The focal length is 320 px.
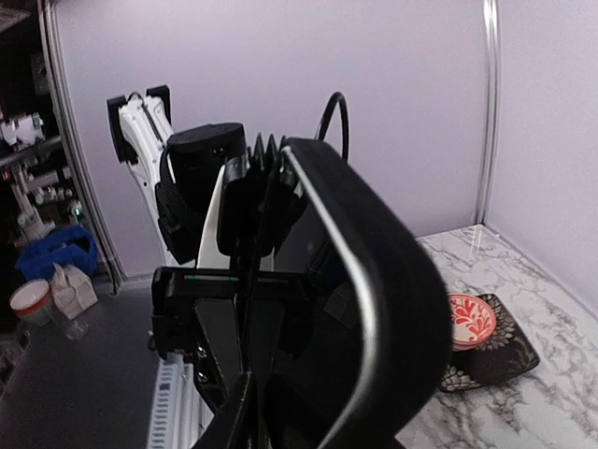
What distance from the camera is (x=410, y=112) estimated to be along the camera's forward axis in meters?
0.711

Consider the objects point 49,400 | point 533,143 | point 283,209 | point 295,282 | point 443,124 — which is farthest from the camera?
point 443,124

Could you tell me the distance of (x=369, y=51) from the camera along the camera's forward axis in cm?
63.5

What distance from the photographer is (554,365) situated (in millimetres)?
377

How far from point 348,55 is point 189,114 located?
1.197ft

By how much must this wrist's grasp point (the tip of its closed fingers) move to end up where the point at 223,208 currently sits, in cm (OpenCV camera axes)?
(-3.0, -5.8, 4.1)

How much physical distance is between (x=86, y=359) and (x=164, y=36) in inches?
26.28

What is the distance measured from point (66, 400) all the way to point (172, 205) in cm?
46.4

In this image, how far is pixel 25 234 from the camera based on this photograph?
37.81 inches

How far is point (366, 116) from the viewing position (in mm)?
697

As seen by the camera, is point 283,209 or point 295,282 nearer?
point 283,209

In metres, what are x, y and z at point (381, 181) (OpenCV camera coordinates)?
(0.223, -0.099, 0.772)

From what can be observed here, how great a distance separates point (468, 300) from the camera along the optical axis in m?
0.484

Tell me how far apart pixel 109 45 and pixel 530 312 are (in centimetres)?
100.9

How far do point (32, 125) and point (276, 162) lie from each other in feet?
2.881

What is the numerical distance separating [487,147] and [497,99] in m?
0.139

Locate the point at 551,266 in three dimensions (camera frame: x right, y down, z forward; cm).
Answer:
(61.8, 10.4, 58.6)

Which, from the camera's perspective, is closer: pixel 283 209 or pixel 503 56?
pixel 283 209

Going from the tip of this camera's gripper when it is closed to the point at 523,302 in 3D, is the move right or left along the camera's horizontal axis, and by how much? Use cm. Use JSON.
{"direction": "right", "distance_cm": 46.9}

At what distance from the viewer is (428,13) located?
609mm

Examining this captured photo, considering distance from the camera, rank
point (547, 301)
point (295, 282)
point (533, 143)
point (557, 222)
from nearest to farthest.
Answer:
1. point (295, 282)
2. point (547, 301)
3. point (557, 222)
4. point (533, 143)

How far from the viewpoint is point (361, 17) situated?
597 mm

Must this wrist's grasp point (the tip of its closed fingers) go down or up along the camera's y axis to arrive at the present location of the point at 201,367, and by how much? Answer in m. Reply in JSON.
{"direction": "down", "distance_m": 0.027}

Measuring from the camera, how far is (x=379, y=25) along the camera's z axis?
0.611 meters

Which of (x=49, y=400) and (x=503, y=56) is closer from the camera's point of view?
(x=49, y=400)

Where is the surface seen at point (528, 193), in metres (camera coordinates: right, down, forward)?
(0.591, -0.072, 0.651)

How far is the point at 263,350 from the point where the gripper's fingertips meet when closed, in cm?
4.8
